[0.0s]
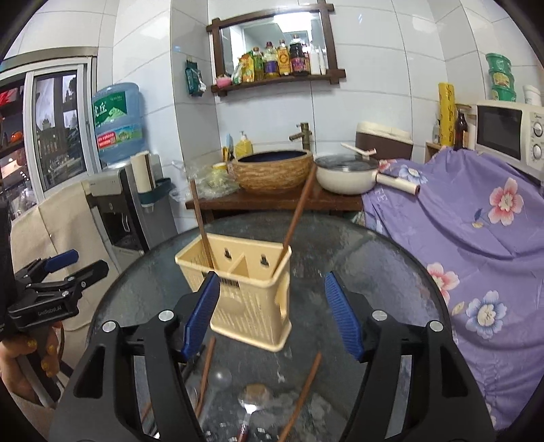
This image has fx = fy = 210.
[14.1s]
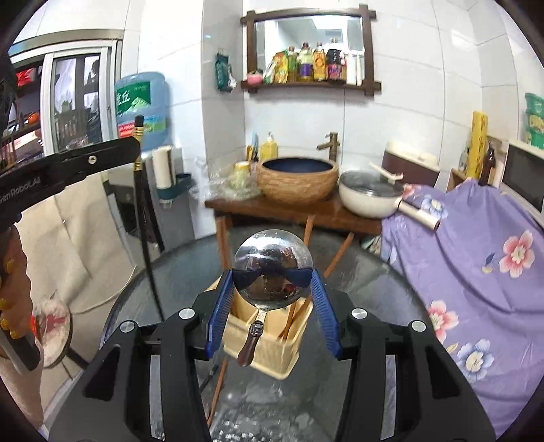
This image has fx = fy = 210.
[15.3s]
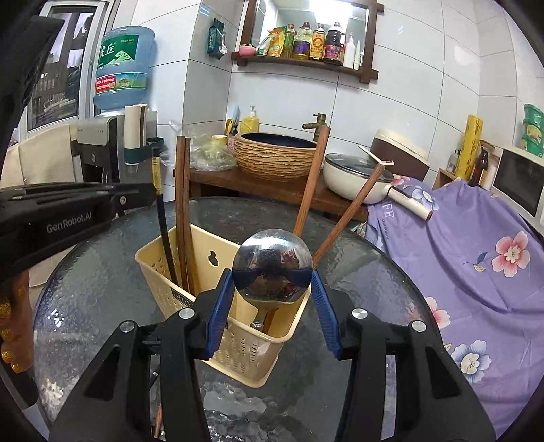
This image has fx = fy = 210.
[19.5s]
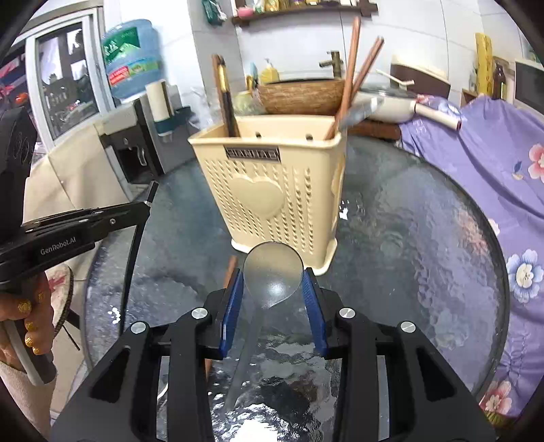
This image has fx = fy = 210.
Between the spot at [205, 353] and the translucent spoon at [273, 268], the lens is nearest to the spot at [205, 353].
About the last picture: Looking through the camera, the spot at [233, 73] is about 94.0 centimetres away.
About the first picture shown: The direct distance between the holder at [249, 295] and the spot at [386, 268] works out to 34.0 centimetres.
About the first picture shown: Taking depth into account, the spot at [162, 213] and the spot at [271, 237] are 72.2 centimetres apart.
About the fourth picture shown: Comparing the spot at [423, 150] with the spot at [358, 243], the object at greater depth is the spot at [423, 150].
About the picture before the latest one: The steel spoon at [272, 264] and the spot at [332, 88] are 110.4 centimetres apart.
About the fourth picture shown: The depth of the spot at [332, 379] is 14.2 centimetres.
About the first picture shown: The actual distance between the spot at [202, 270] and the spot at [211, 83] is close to 127.2 centimetres.
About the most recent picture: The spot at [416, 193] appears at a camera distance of 32.1 centimetres.
